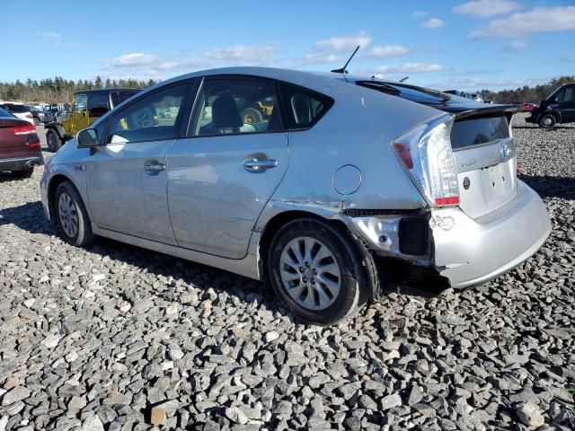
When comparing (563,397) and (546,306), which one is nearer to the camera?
(563,397)

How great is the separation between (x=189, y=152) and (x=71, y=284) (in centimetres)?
156

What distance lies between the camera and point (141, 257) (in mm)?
4867

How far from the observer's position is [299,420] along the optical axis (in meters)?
2.38

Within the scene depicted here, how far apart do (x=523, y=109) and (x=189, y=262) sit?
304 cm

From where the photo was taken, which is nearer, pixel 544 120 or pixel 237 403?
pixel 237 403

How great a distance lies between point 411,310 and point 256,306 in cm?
108

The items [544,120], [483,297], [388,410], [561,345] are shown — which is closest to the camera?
[388,410]

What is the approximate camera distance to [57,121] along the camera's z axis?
1652cm

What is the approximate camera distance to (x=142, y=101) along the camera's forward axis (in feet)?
14.4

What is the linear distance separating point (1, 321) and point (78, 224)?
170cm

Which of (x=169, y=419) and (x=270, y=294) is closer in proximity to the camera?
(x=169, y=419)

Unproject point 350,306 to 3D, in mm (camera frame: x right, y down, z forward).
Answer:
(387, 558, 3078)

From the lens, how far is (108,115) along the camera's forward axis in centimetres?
470

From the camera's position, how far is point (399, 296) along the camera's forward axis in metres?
3.62

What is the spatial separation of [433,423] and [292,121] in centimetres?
194

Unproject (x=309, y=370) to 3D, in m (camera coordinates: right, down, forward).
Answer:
(0.12, 0.85, 2.77)

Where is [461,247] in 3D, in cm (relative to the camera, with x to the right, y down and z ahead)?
(97, 18, 280)

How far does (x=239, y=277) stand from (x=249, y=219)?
937 mm

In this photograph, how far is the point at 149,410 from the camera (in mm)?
2498

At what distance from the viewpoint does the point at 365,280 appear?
119 inches

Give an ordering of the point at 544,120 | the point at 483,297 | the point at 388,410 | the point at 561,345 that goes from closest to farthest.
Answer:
the point at 388,410
the point at 561,345
the point at 483,297
the point at 544,120

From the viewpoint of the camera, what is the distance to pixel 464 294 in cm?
366
